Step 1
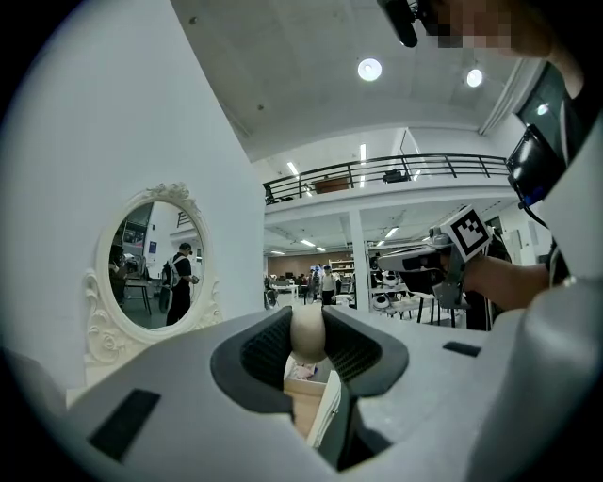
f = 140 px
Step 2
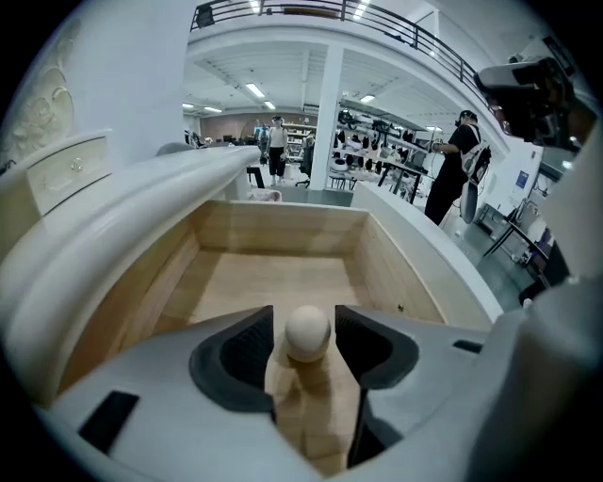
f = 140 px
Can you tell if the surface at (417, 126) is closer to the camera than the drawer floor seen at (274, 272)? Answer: No.
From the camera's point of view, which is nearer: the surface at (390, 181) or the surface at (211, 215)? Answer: The surface at (211, 215).
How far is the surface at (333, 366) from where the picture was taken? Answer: 0.1 metres.
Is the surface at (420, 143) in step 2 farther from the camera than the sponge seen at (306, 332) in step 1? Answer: Yes.
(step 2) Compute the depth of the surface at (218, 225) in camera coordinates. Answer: 0.2 metres.
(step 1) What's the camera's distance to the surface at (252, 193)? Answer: 1.2 metres.
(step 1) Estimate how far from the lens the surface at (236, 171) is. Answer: 1.0 metres.
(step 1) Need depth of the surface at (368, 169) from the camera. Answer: 3.5 metres.
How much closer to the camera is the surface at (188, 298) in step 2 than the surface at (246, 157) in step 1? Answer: 1.0 metres.
